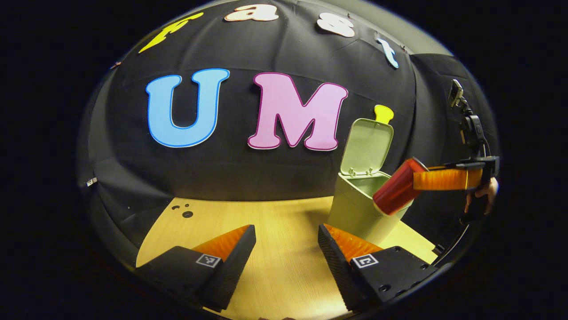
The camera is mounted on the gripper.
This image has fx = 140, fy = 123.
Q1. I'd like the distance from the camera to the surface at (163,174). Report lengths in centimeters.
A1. 44.8cm or so.

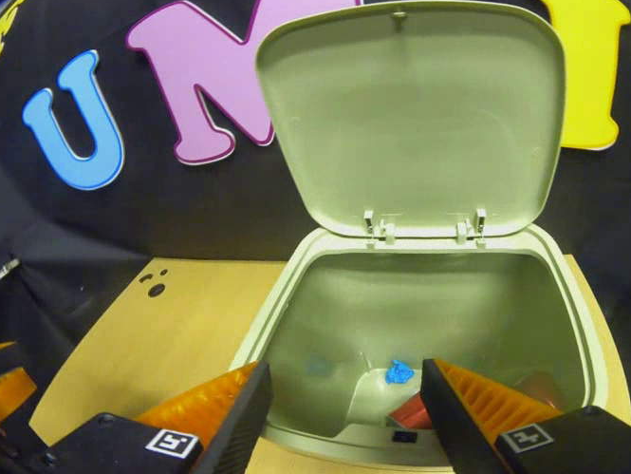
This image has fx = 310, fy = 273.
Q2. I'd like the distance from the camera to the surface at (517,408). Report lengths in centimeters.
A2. 7.8cm or so.

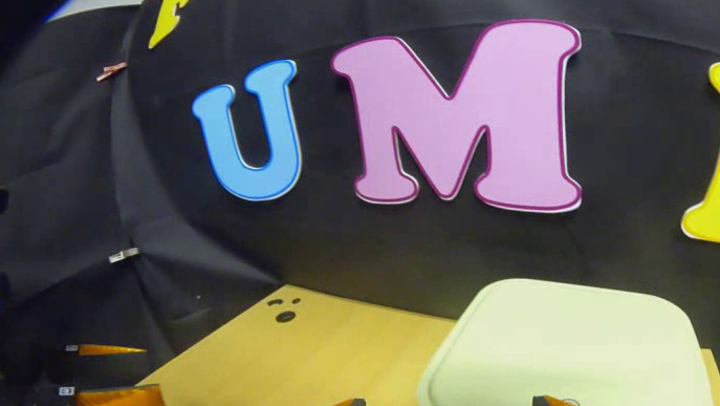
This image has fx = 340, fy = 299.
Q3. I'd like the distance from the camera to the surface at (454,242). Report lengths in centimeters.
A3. 51.9cm or so.

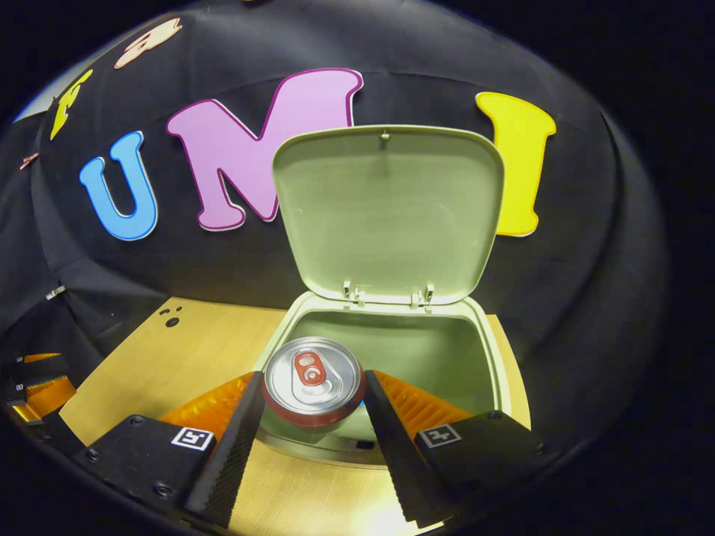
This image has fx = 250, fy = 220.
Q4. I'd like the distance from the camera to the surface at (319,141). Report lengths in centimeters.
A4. 15.6cm or so.

